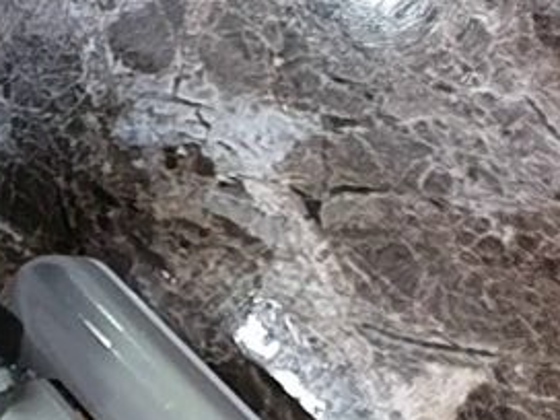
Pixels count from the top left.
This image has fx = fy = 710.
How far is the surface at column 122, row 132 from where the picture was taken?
approx. 5.3 inches
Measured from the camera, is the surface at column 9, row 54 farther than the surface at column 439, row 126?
yes
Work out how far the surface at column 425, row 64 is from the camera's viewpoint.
approx. 4.4 inches
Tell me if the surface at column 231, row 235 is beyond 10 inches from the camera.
no
